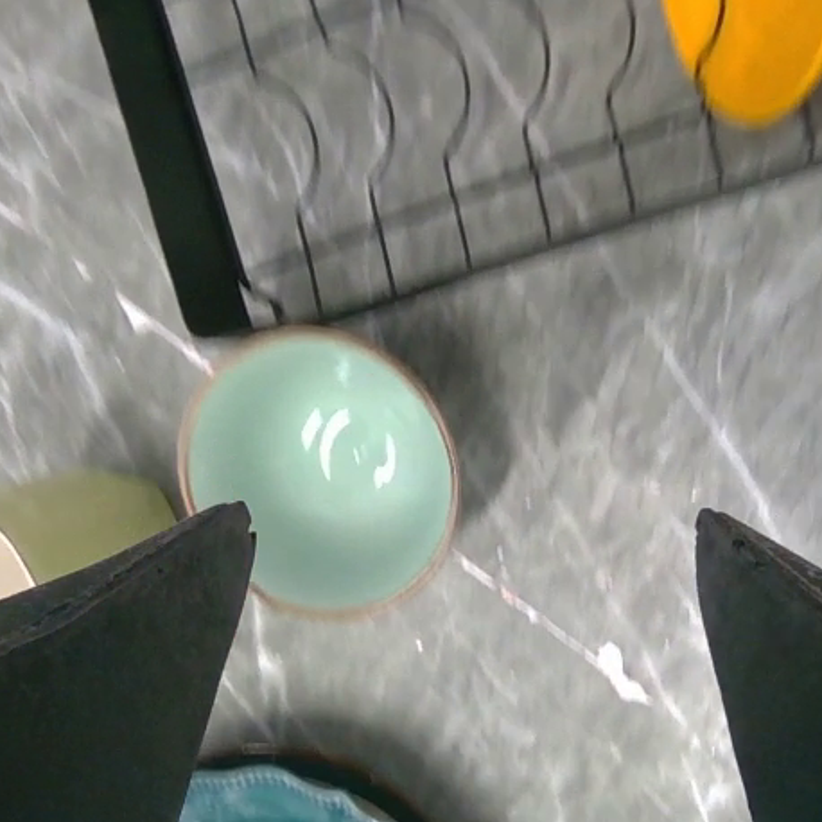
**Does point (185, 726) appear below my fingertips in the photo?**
Yes.

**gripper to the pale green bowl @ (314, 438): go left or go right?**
Left.

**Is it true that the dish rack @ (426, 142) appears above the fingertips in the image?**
Yes.

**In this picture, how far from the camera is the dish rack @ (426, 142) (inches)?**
14 in.

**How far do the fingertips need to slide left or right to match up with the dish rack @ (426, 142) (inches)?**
Left: 1 in.

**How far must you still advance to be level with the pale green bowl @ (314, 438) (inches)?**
5 in.

